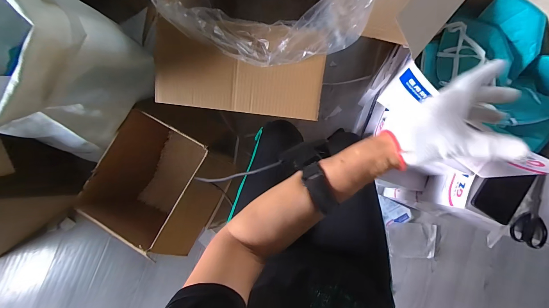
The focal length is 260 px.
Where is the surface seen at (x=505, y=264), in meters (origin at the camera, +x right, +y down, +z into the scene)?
(0.906, 0.433, 1.008)

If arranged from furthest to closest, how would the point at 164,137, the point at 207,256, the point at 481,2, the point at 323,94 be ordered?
the point at 323,94, the point at 164,137, the point at 481,2, the point at 207,256

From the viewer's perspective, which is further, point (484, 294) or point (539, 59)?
point (484, 294)

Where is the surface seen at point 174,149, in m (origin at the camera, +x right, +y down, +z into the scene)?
(-0.399, -0.016, 1.021)

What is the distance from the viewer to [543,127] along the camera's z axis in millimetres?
415

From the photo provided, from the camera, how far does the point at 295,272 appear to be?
0.44 metres

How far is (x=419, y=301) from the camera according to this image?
1.01 meters

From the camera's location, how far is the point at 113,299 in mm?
1079

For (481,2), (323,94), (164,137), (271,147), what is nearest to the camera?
(481,2)

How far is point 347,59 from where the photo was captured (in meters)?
1.14

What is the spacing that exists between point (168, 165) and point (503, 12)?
1.03m

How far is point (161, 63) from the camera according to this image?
1.964ft

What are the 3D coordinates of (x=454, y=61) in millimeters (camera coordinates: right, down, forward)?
(308, -159, 439)

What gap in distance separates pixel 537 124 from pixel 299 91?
40.7cm

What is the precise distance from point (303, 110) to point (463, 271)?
3.225 ft

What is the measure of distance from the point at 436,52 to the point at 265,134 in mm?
378

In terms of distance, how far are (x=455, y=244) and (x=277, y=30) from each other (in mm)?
1060

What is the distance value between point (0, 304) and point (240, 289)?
144.9 centimetres

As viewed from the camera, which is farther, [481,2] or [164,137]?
[164,137]

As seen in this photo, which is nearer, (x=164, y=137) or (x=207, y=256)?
(x=207, y=256)

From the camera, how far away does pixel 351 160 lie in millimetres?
297

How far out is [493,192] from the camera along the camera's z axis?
663 mm

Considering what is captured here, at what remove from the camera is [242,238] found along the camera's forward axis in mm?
299
